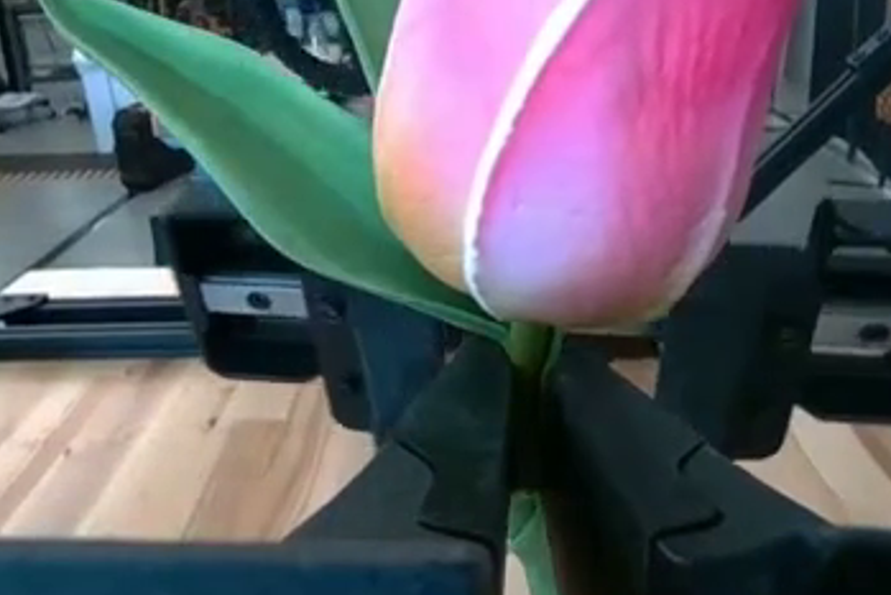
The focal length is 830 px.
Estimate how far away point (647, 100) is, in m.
0.081
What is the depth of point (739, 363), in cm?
16.5
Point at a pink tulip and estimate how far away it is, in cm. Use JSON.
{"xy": [601, 1], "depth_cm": 7.9}
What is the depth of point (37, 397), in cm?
57.8
